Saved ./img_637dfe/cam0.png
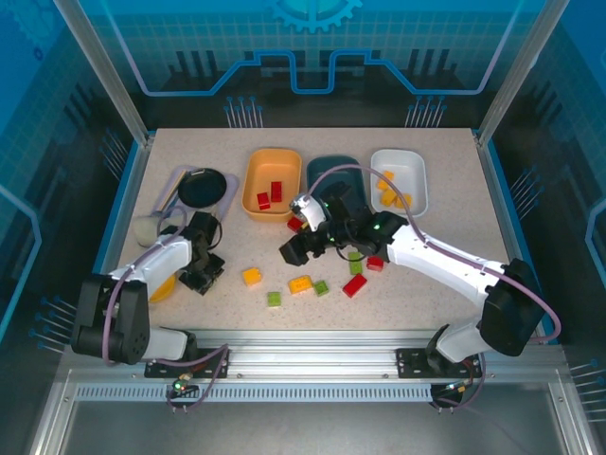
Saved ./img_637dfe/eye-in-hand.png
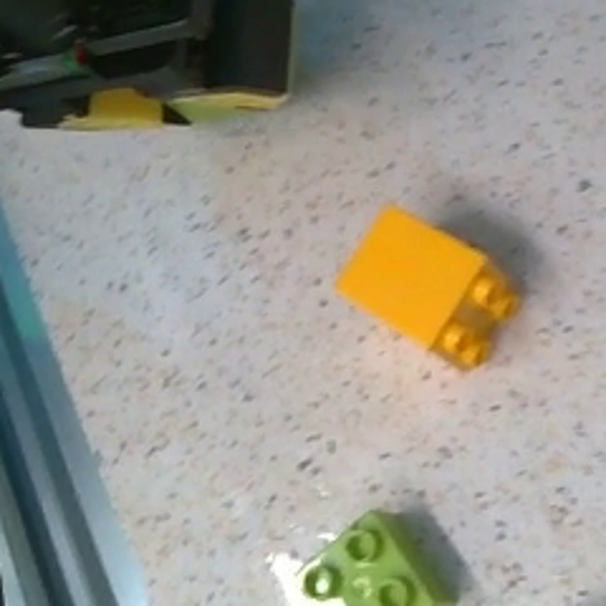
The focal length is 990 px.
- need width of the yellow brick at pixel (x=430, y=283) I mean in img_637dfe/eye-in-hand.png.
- 3.2 centimetres
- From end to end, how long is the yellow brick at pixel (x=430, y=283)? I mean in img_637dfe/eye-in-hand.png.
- 4.9 centimetres
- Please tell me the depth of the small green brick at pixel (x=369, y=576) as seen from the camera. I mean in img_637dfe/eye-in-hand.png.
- 27.2 centimetres
